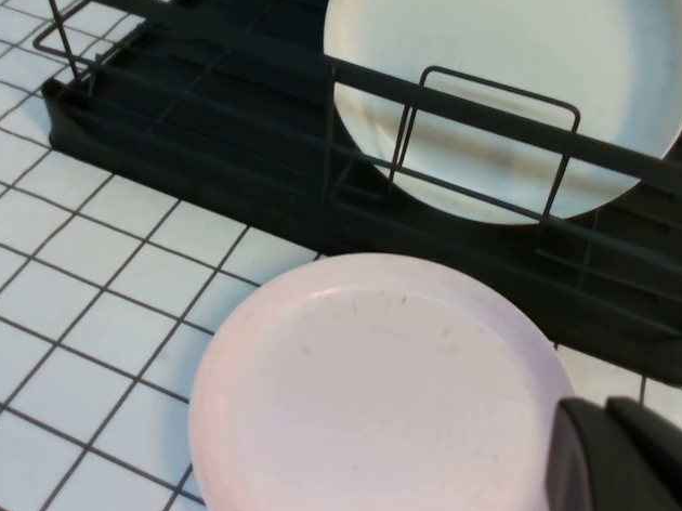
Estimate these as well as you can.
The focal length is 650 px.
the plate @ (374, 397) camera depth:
35.2 centimeters
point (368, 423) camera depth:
34.2 centimeters
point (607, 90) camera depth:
35.4 centimeters
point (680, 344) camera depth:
35.8 centimeters
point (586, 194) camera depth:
37.9 centimeters
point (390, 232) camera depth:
38.9 centimeters
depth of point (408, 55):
37.9 centimeters
